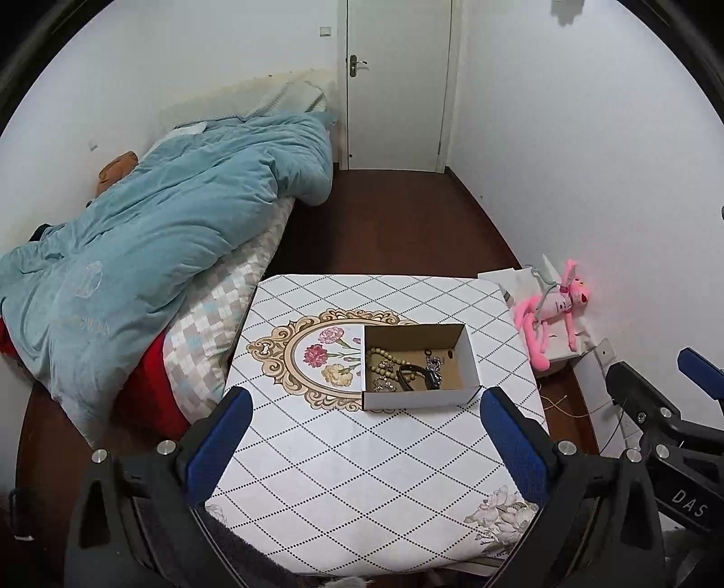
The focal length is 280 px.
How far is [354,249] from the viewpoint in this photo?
143.0 cm

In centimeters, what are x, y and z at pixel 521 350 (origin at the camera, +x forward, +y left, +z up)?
(49.9, -32.1, -8.8)

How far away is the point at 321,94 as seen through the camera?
1.58 m

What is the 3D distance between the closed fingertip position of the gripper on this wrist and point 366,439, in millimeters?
312

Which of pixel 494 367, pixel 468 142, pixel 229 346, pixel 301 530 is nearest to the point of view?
pixel 301 530

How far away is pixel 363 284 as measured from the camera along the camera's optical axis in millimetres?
619

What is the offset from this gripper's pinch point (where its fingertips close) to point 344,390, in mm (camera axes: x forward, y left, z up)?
(319, 33, -103)

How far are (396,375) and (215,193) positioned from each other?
1.922ft

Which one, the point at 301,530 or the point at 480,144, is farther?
the point at 480,144

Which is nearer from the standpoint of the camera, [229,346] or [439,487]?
[439,487]

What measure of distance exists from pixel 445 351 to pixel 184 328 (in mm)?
511

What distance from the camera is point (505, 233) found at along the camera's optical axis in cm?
138.4

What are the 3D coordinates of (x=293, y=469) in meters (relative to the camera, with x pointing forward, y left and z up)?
(0.355, 0.105, -0.242)

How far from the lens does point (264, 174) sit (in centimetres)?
68.3

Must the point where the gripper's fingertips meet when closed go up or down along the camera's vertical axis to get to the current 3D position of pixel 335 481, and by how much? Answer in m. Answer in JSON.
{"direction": "down", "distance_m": 0.219}

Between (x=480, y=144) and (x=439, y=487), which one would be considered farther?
(x=480, y=144)

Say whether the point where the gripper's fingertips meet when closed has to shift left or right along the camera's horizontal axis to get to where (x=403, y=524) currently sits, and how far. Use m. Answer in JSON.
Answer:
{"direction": "right", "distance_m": 0.055}

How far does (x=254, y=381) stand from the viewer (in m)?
0.45

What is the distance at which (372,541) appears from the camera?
0.28 metres

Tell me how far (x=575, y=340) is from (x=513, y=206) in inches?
31.75

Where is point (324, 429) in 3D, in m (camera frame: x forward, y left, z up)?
(0.402, 0.062, -0.192)

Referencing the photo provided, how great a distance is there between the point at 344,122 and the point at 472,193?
1.17 meters

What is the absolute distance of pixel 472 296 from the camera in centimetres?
59.9

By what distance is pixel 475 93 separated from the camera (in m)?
1.36

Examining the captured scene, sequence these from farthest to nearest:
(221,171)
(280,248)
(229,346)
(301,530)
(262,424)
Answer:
1. (280,248)
2. (221,171)
3. (229,346)
4. (262,424)
5. (301,530)

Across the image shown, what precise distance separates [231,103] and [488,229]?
2.14m

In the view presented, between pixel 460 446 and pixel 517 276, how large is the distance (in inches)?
32.78
